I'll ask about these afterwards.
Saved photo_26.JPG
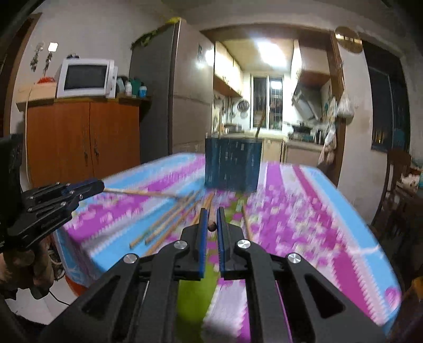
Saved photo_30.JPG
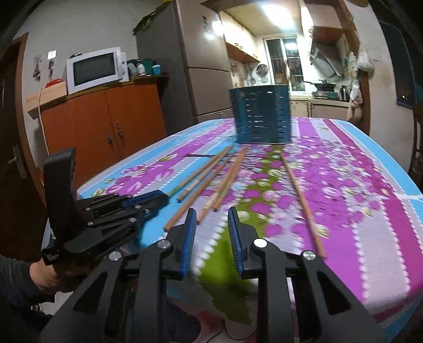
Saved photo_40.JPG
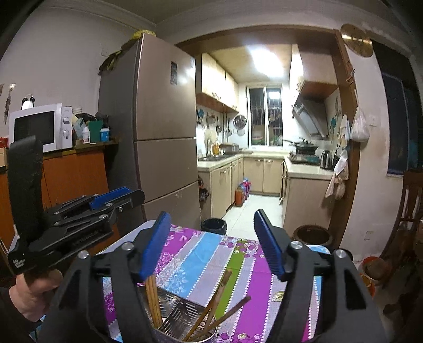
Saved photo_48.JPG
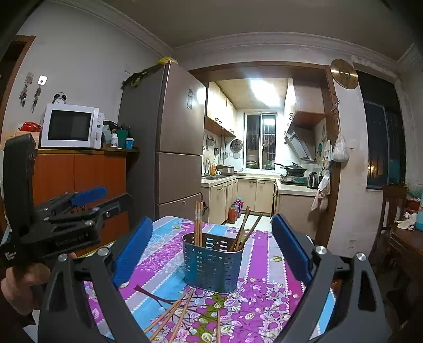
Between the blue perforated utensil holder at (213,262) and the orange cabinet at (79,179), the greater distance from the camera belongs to the orange cabinet.
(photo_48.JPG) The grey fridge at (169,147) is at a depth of 1.079 m.
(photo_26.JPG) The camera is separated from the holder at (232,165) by 0.395 m.
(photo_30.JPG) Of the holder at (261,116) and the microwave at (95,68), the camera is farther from the microwave.
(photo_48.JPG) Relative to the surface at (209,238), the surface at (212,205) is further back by 1.641 m.
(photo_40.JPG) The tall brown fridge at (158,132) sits 0.891 m from the camera.
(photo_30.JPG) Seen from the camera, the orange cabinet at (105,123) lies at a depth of 0.747 m.
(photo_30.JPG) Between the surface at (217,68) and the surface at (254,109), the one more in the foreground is the surface at (254,109).
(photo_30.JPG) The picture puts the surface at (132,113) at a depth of 0.886 m.
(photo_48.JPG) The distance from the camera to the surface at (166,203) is 1.081 m.
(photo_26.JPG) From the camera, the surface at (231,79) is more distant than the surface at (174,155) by 1.686 m.
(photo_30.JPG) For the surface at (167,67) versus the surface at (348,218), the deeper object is the surface at (167,67).
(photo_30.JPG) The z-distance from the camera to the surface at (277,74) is 2.890 m.
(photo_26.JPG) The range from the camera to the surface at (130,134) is 1.016 m.
